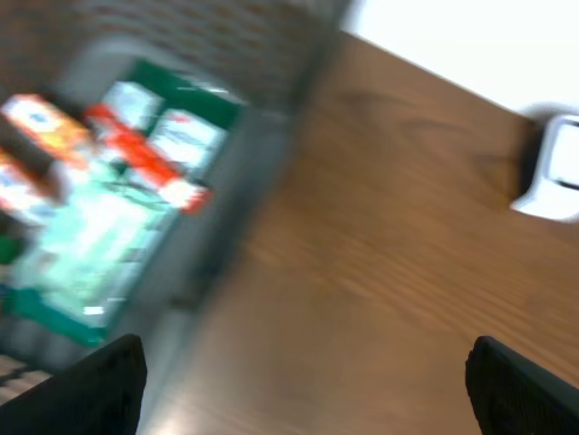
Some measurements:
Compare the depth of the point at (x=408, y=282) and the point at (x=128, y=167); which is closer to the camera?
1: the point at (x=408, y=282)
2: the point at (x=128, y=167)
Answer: 2
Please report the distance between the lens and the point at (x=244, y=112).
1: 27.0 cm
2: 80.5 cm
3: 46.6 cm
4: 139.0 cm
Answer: 3
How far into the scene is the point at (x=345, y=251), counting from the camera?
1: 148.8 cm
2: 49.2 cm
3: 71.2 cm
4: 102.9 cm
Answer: 2
